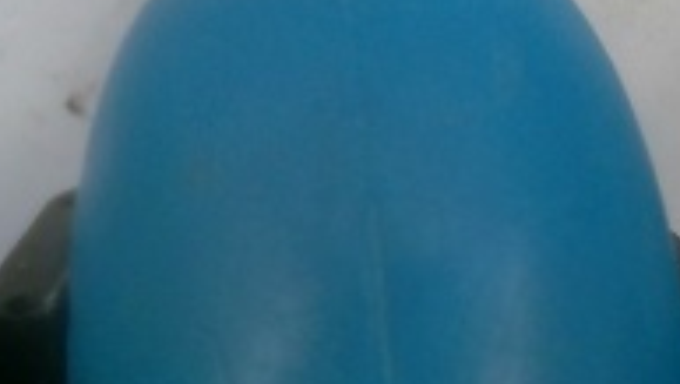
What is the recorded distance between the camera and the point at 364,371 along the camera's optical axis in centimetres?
6.4

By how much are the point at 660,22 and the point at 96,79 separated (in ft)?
0.623

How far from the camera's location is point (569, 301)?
0.229 feet

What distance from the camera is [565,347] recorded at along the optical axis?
0.068 metres

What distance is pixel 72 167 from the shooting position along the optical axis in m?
0.265

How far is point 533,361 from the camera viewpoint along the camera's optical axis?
66 millimetres

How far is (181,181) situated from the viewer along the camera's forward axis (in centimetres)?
7.2

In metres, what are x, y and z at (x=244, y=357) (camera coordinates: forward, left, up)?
(0.065, 0.008, -0.014)

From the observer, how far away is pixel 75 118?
0.260m

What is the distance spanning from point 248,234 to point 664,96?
0.784 ft

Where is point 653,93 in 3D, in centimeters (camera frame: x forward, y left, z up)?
(27.3, -10.6, 3.3)

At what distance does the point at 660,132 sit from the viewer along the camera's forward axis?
10.93 inches

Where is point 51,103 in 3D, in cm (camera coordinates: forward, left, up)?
(25.8, 10.1, 3.1)

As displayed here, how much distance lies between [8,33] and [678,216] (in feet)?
0.800

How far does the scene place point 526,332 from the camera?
2.64 inches

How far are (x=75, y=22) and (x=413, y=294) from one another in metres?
0.218
